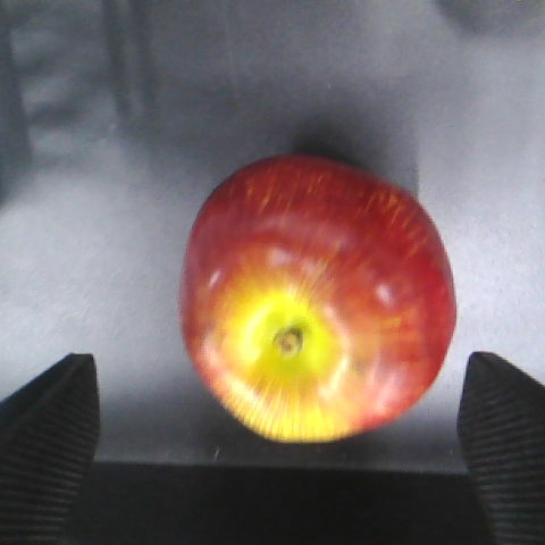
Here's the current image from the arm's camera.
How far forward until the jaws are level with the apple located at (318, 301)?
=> 1.4 centimeters.
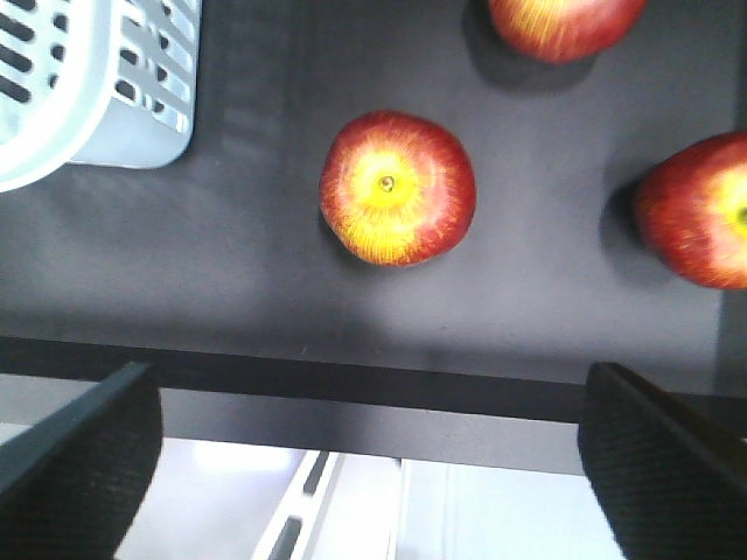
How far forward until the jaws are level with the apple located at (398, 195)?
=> 14.7 centimeters.
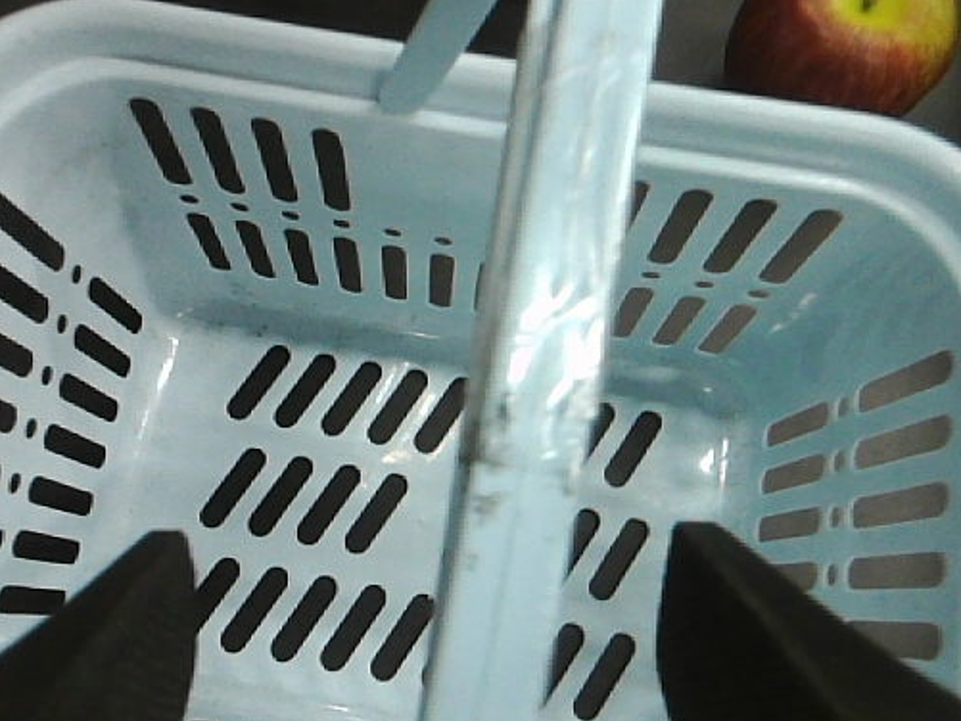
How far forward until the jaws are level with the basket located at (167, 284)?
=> 21.7 centimeters.
